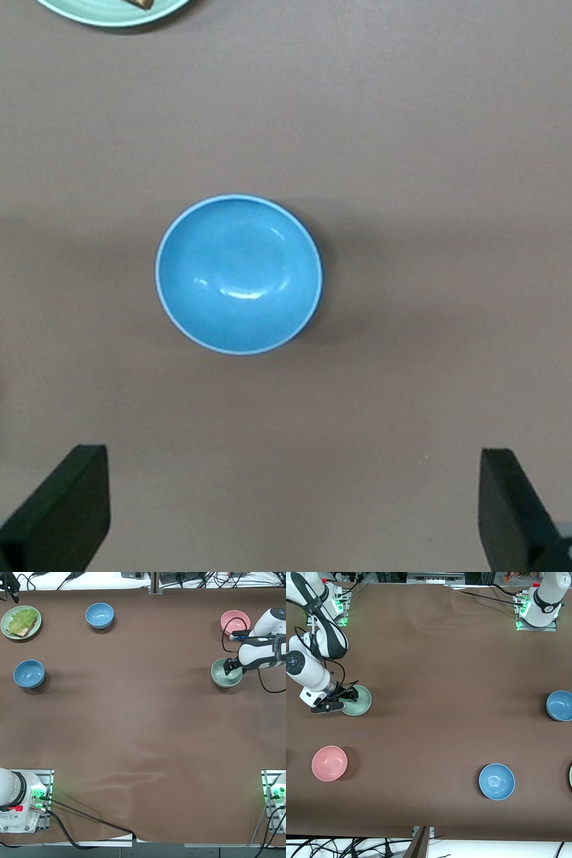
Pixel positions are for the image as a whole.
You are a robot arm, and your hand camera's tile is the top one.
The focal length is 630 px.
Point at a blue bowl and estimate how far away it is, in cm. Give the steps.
Location: (238, 274)
Opposite edges: (180, 216), (297, 333)
Apparent size = √((297 - 180)² + (333 - 216)²) = 165 px
Actual size ≈ 13.8 cm
Depth = focal length × actual size / apparent size = 630 × 13.8 / 165 = 52.7 cm
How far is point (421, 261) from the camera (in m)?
0.560
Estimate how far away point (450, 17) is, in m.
0.516
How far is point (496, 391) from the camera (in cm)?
58.6
